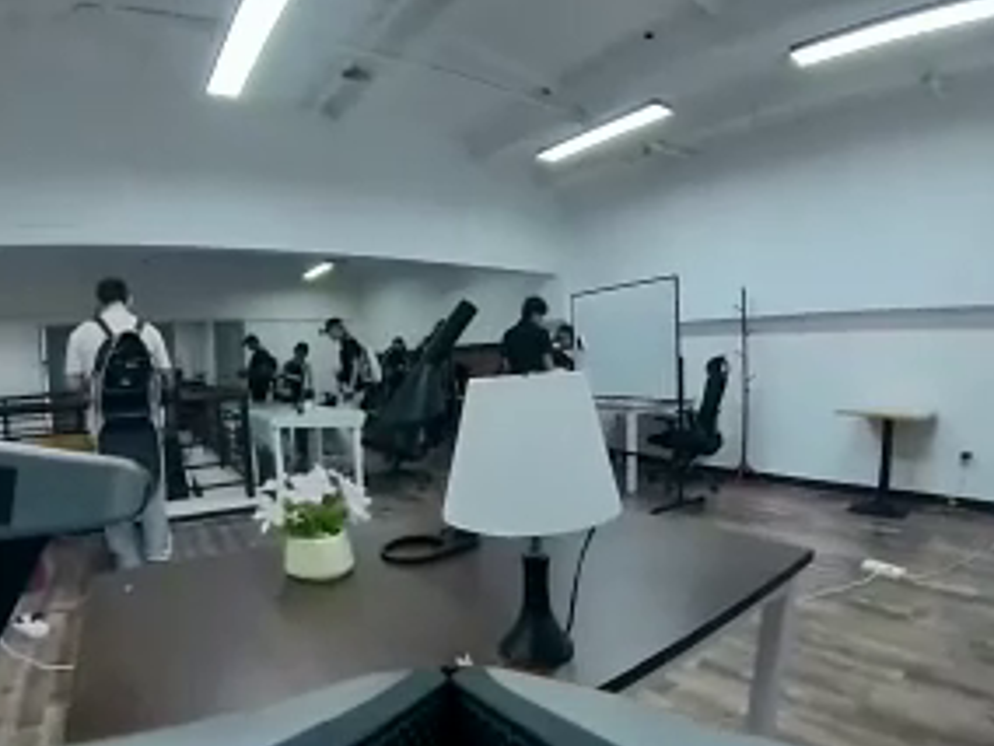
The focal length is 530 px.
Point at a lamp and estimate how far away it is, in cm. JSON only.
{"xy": [533, 474], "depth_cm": 55.8}
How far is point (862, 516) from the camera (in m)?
3.071
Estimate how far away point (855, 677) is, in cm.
147.1
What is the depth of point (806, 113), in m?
3.276
